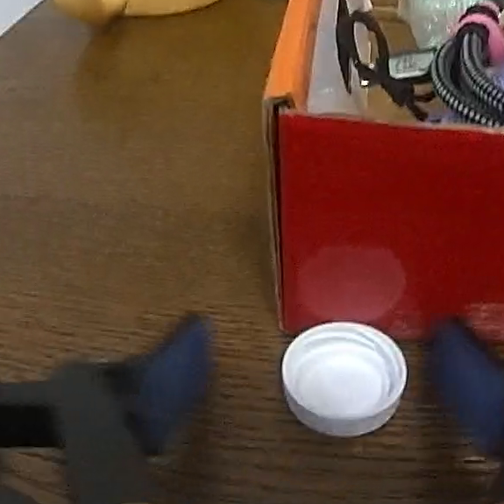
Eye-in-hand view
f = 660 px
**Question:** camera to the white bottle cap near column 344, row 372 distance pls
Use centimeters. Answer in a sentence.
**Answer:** The white bottle cap near column 344, row 372 is at a depth of 15.3 cm.

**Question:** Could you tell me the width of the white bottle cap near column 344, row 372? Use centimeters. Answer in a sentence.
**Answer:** The real-world width of the white bottle cap near column 344, row 372 is close to 2.9 cm.

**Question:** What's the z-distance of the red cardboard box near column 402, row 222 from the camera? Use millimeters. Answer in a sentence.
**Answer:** From where the picture was taken, the red cardboard box near column 402, row 222 is about 143 mm away.

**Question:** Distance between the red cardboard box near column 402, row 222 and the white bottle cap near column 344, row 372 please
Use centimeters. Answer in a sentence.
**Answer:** A string stretched from the red cardboard box near column 402, row 222 to the white bottle cap near column 344, row 372 would measure 4.1 cm.

